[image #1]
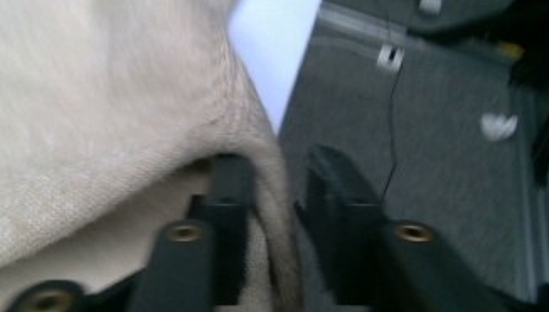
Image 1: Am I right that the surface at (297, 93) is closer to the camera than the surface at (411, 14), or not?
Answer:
Yep.
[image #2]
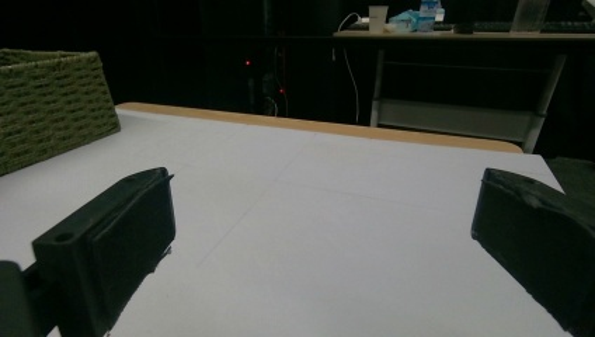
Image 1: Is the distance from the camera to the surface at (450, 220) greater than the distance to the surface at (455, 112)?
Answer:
Nope.
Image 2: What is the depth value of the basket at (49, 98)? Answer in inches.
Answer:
15.7 in, roughly.
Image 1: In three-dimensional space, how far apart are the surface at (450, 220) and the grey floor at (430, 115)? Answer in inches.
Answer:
12.0 in or so.
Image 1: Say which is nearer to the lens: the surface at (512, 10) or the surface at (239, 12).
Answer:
the surface at (239, 12)
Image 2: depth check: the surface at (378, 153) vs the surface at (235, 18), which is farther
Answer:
The surface at (235, 18) is the more distant one.
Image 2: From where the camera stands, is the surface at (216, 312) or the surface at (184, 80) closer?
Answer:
Looks like the surface at (216, 312).
